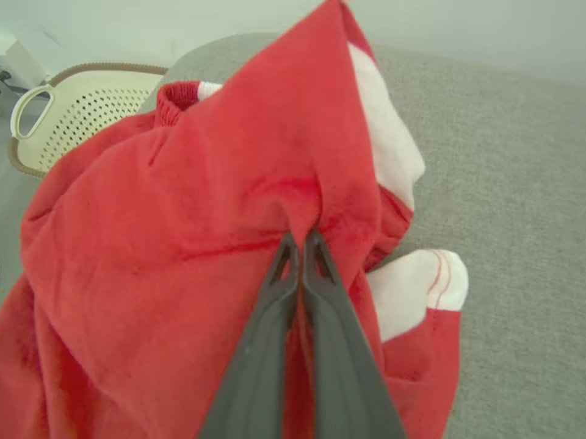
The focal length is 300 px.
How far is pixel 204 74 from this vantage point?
200mm

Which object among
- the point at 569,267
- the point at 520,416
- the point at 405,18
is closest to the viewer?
the point at 520,416

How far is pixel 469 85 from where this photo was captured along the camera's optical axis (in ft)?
0.602

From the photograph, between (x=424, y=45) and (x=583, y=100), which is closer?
(x=583, y=100)

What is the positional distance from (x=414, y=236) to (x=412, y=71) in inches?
4.77

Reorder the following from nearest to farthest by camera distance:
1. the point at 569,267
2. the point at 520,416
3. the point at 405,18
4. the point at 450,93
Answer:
the point at 520,416
the point at 569,267
the point at 450,93
the point at 405,18

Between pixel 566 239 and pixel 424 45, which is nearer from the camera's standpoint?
pixel 566 239

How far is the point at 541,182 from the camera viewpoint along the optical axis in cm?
14.6

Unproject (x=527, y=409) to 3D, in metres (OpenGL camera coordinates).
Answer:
(0.086, -0.070, -0.107)

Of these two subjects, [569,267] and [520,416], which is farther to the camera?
[569,267]

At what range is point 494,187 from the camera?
14.5 cm

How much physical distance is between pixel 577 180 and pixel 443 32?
0.746 ft

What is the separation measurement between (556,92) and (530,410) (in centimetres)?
19.0

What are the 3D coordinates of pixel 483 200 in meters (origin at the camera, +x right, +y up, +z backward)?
(0.091, 0.009, -0.142)

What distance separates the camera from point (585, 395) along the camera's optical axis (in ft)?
0.354

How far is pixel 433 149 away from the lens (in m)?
0.156

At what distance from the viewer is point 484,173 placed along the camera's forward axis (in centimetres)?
14.9

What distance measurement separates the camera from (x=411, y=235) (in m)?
0.136

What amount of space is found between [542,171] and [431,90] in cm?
7.6

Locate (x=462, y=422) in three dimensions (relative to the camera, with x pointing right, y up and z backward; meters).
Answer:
(0.061, -0.074, -0.107)

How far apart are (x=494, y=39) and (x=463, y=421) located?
345 millimetres

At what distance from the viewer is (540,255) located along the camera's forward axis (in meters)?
0.130
